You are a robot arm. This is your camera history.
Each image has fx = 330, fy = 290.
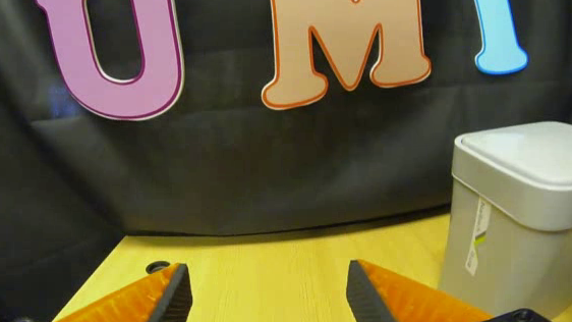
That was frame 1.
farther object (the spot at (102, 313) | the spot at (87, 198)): The spot at (87, 198)
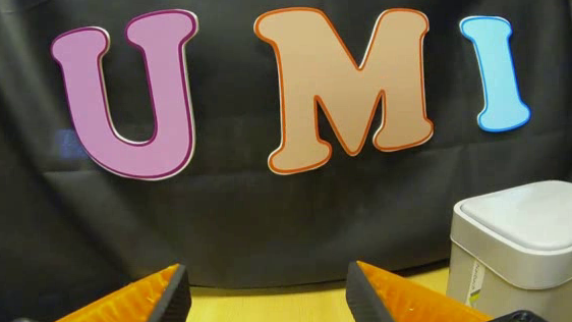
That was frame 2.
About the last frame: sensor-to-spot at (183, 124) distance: 0.470 m
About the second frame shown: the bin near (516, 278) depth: 0.224 m
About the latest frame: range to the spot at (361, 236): 0.589 m
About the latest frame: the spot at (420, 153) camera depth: 0.563 m
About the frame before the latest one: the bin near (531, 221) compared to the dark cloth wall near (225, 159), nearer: The bin
